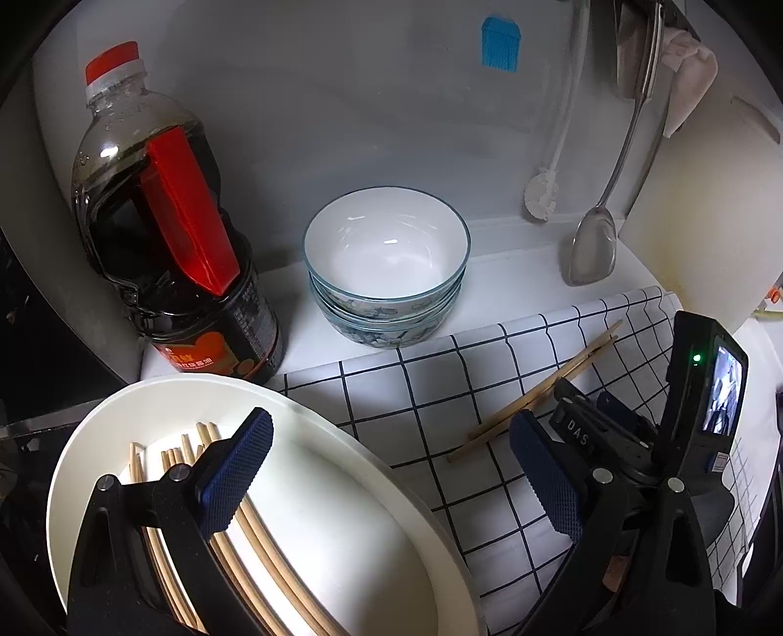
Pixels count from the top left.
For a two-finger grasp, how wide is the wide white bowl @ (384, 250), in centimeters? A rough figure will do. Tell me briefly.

Approximately 11 cm.

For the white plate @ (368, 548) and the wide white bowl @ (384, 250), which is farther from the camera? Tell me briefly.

Farther: the wide white bowl

